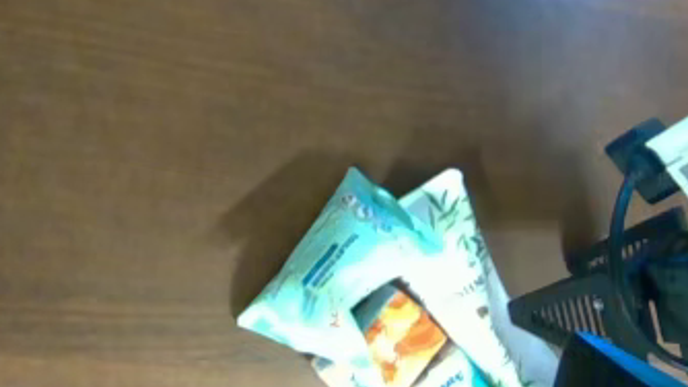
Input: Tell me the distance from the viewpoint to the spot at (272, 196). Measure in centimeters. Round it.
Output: 44cm
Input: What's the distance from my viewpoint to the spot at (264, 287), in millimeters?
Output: 427mm
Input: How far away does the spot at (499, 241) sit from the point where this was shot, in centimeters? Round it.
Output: 50cm
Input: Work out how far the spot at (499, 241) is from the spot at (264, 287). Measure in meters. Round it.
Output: 0.18m
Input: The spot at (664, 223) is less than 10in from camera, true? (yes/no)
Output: no
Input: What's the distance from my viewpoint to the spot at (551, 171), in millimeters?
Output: 515mm
